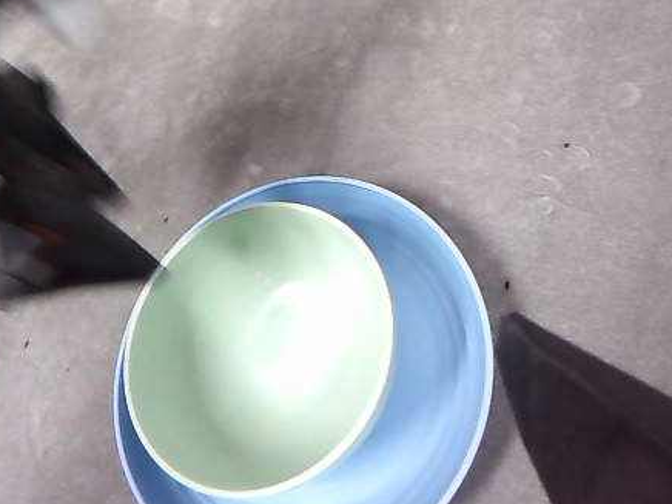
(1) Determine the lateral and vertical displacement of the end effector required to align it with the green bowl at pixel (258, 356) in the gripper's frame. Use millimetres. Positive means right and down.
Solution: [+8, +157]
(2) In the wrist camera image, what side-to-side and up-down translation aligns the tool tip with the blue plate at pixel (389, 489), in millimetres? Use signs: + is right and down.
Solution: [+65, +173]
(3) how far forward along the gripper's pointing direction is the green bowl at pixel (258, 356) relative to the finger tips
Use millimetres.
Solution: 208
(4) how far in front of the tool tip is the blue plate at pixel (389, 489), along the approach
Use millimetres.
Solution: 134
